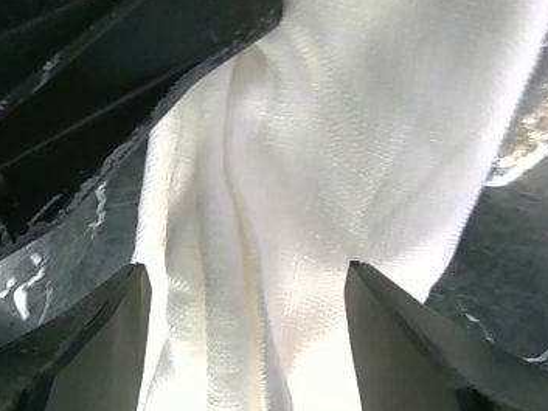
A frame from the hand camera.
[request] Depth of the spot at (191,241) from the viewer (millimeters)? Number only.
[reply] 146
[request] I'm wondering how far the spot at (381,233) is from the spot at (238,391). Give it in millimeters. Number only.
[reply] 52
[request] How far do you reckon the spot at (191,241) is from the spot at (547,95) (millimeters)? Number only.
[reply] 95
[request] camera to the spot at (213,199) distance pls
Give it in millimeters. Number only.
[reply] 144
